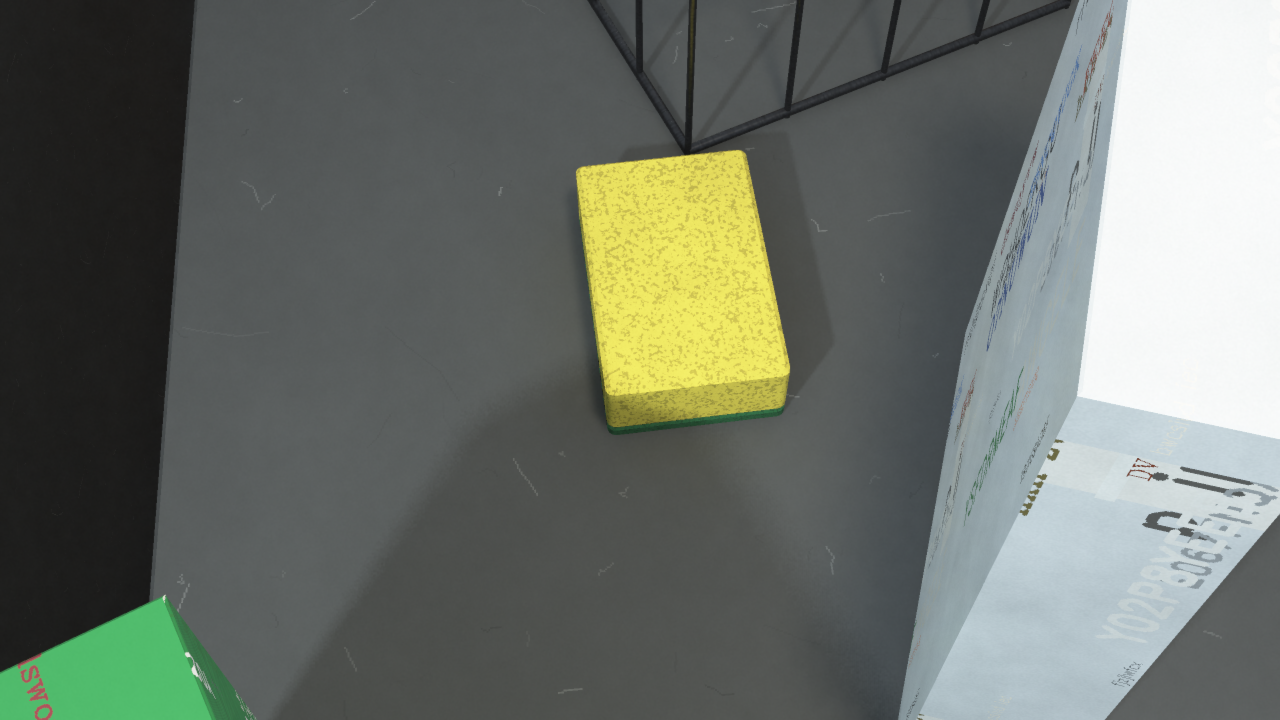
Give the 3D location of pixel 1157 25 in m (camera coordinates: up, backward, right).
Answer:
(0.079, -0.361, 0.122)

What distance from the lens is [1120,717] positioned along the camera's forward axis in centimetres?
57.1

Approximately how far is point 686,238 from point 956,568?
0.696 feet

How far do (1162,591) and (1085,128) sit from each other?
0.119 m

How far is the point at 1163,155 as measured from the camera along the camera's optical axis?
0.342 meters

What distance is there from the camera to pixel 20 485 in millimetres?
884

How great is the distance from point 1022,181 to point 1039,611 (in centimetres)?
19.0

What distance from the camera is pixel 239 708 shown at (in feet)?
1.412

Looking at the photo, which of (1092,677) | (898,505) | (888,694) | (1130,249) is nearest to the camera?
(1130,249)

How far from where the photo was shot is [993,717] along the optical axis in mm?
481

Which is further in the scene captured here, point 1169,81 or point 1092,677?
point 1092,677

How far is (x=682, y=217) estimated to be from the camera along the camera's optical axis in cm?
64.2

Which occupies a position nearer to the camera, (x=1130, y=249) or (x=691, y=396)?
(x=1130, y=249)

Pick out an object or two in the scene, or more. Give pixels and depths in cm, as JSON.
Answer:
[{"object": "sponge", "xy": [680, 293], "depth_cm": 62.3}]

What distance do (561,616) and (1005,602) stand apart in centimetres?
22.8

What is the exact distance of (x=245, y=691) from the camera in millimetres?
578

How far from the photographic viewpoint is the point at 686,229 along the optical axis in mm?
639

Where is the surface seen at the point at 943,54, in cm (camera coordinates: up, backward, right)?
(14.5, -73.0, 14.4)
